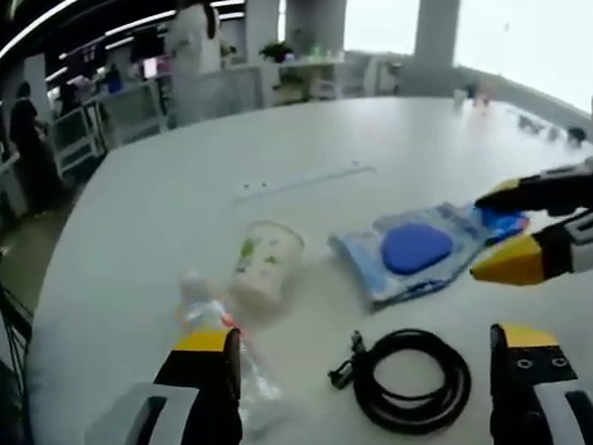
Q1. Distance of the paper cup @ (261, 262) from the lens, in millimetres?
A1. 270 millimetres.

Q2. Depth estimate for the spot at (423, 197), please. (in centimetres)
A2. 43.8 centimetres.

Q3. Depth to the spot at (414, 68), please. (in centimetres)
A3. 255.7 centimetres.

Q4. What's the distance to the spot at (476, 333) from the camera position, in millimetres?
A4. 225 millimetres.

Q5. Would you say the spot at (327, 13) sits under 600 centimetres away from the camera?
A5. Yes.

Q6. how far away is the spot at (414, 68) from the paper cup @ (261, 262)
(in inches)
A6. 127.7 inches.

